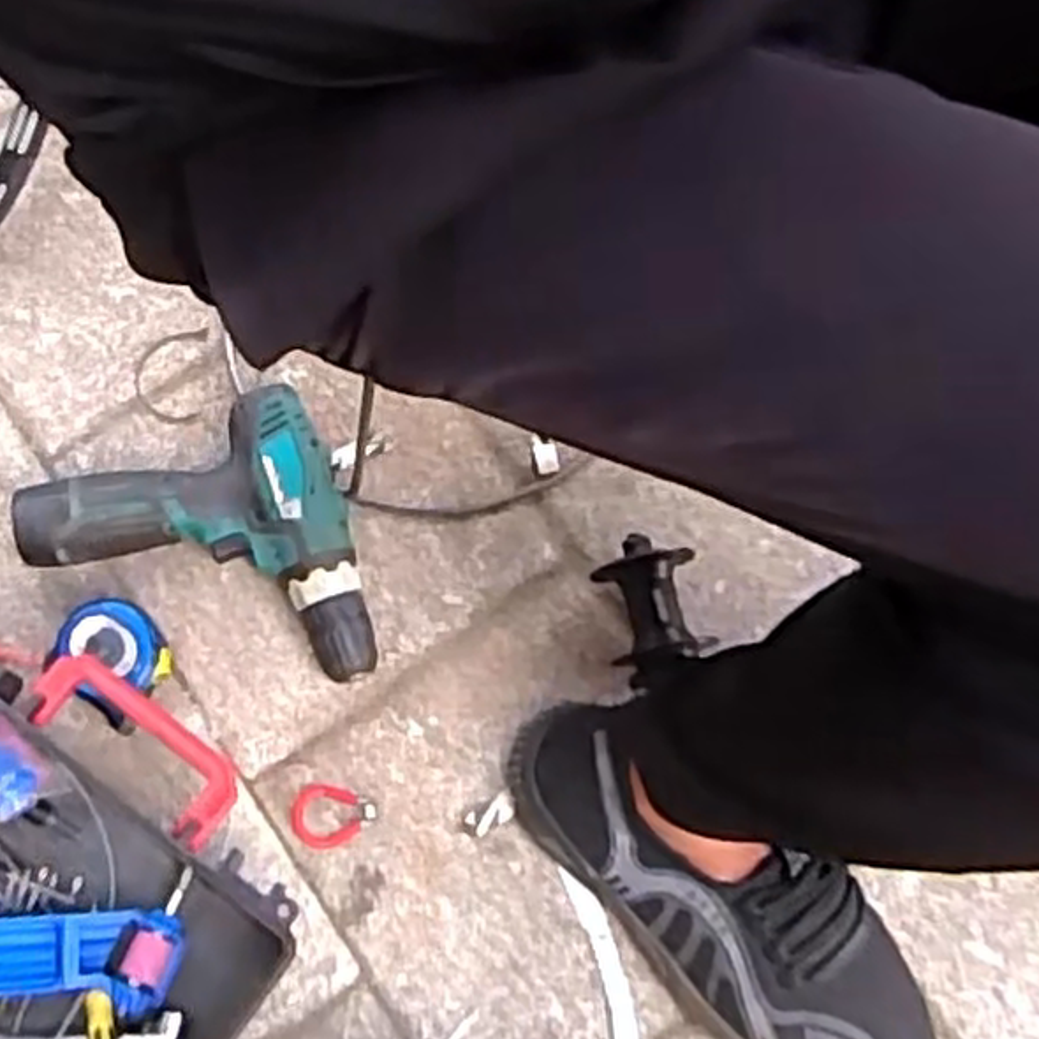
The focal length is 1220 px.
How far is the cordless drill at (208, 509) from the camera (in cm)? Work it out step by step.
Edges: (12, 534), (352, 534)
True size ≈ 21.1 cm
Size in pixels = 352 - 12 = 340 px
Depth = focal length * true size / size in pixels = 1220 * 21.1 / 340 = 75.7 cm
